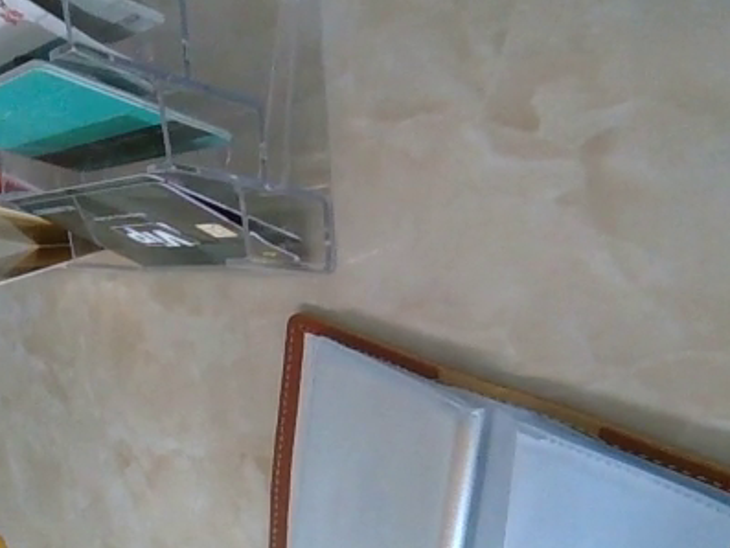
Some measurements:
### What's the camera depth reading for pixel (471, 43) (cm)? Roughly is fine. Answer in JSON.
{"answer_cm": 17}

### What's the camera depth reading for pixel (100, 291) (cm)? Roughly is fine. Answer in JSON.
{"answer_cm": 31}

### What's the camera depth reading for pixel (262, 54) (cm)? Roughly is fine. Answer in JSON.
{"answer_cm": 22}

